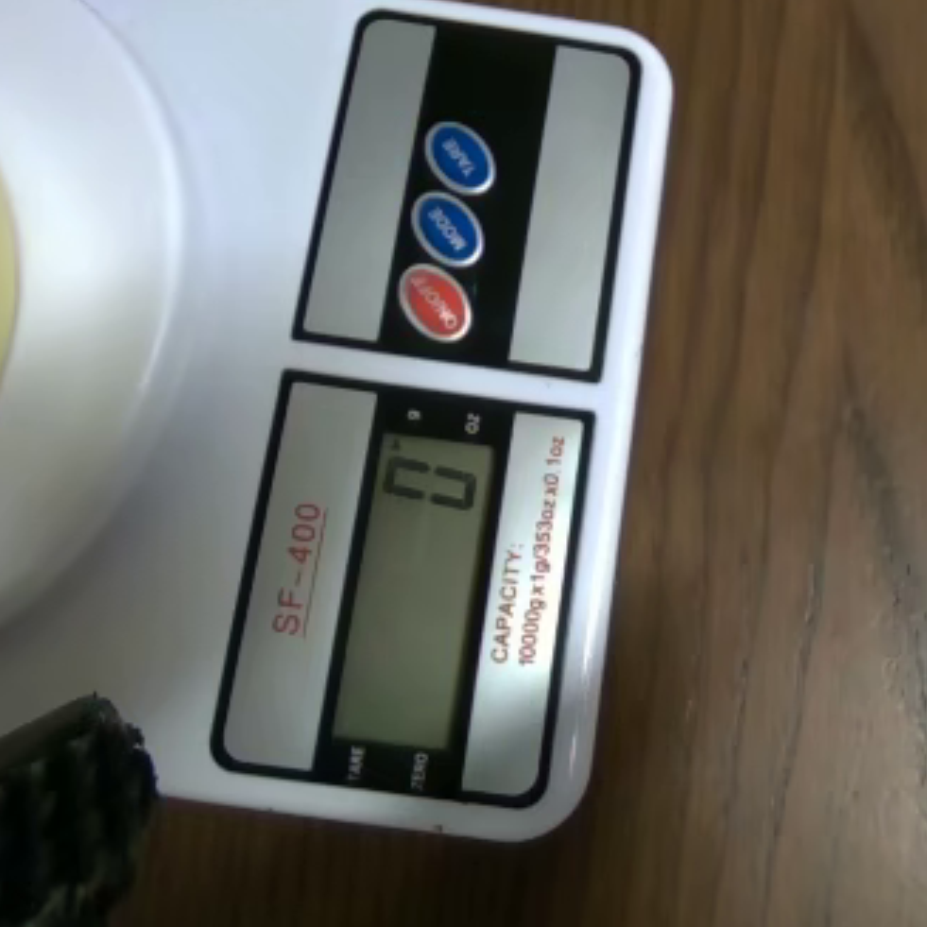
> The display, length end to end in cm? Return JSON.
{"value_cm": 5.2}
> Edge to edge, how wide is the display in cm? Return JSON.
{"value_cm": 2.0}
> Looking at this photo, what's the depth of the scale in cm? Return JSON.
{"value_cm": 15.8}
